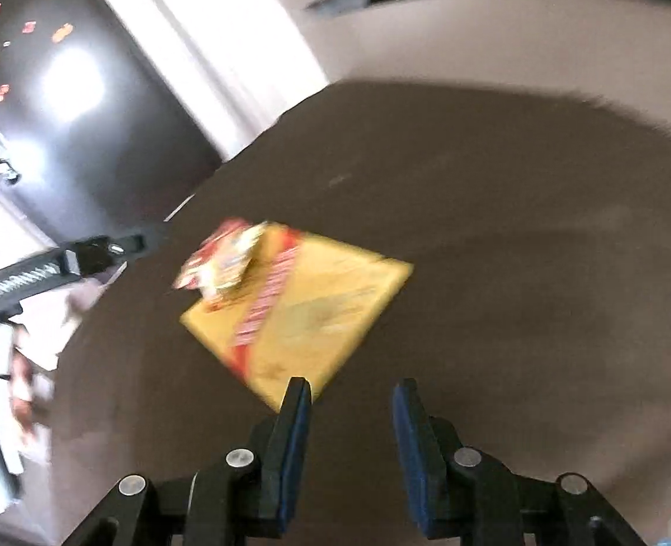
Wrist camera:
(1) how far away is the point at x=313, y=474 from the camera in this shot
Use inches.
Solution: 5.2 in
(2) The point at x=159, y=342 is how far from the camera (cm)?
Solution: 24.5 cm
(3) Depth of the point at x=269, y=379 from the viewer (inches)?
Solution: 6.9 in
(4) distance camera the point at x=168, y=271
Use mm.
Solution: 312 mm
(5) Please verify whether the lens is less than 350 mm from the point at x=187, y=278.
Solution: yes
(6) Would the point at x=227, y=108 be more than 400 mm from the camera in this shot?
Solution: yes
